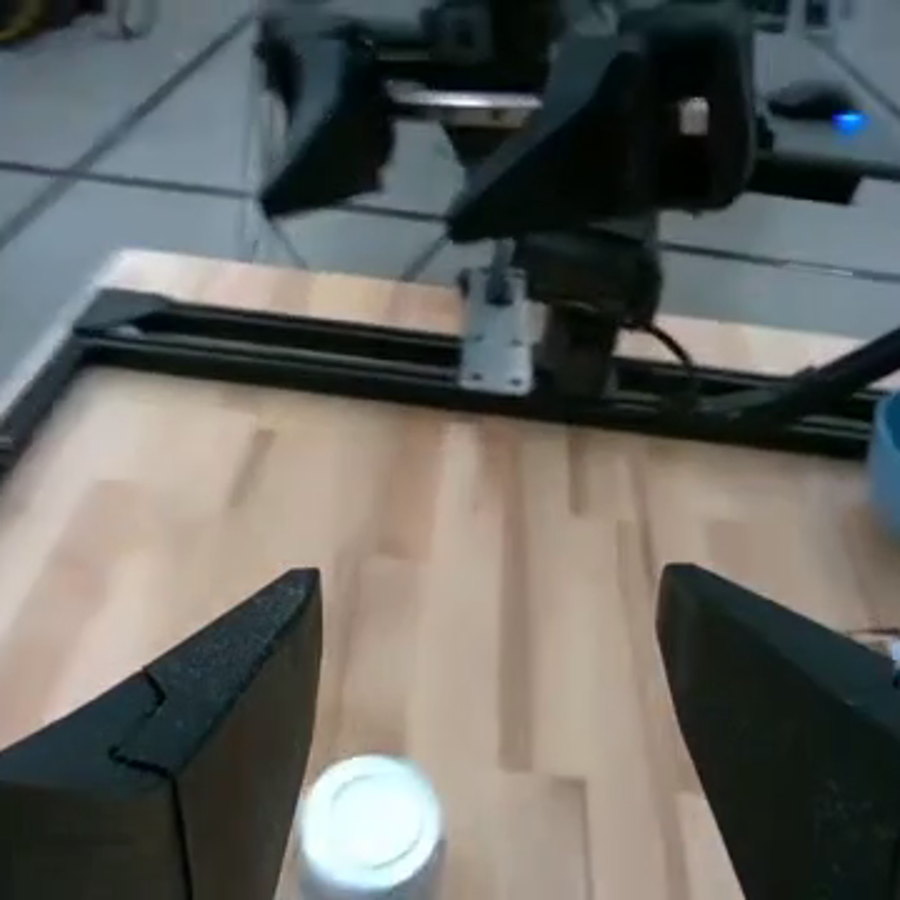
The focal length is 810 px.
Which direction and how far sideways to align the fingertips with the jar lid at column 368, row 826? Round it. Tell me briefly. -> That's 3 cm left.
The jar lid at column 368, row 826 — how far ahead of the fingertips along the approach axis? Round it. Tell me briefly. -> Around 10 cm forward.
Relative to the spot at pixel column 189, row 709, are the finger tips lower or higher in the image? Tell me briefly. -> In the image, the finger tips appear higher than the spot at pixel column 189, row 709.
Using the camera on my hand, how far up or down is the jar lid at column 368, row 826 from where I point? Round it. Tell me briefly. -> Moving 14 cm down aligns it.
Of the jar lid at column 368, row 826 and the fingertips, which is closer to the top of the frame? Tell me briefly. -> The fingertips are closer to the top edge than the jar lid at column 368, row 826.
